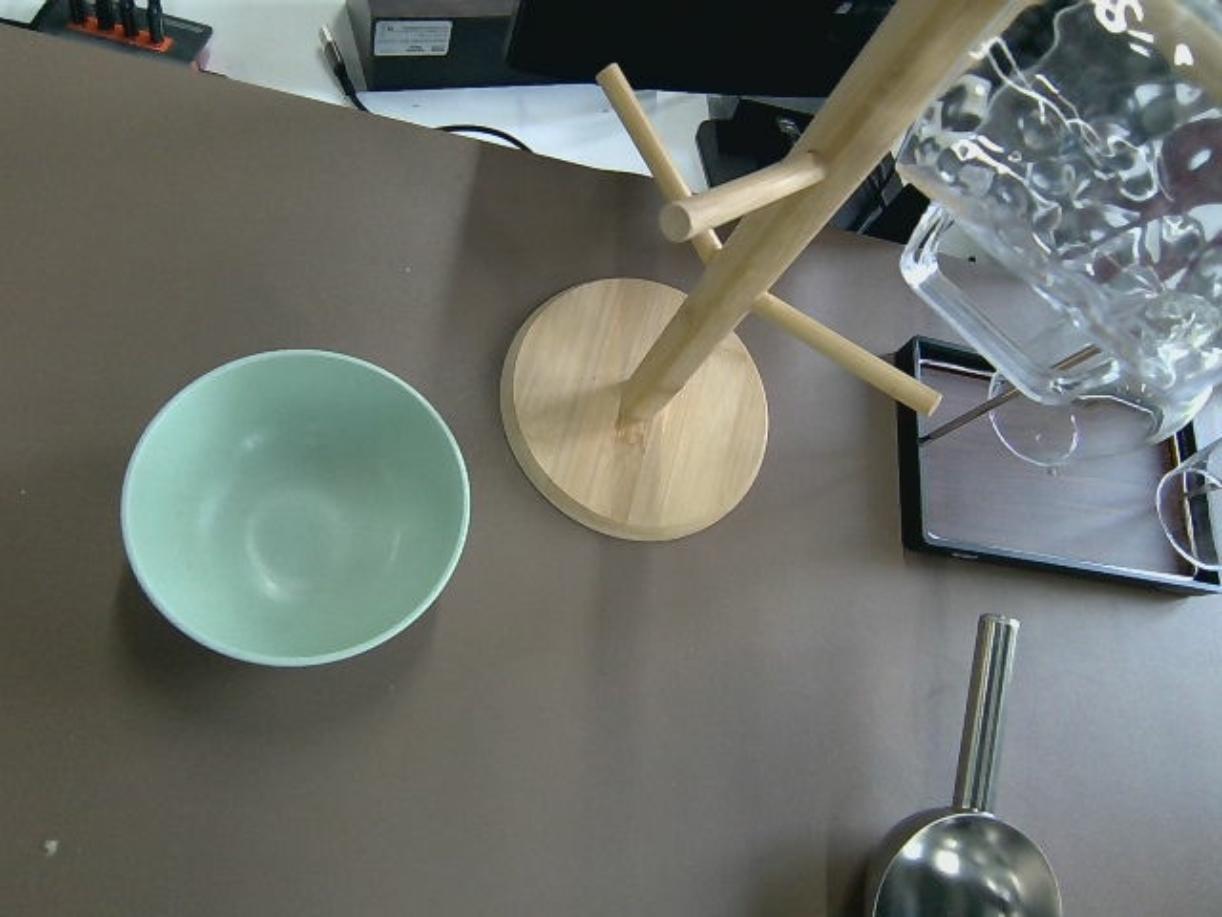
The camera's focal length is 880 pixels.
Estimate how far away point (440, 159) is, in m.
0.499
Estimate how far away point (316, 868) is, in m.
0.367
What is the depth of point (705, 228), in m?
0.225
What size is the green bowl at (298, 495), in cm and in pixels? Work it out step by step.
Physical size ≈ 13.3 cm
Edges: (121, 508), (468, 508)
Size in pixels = 468 − 121 = 347 px
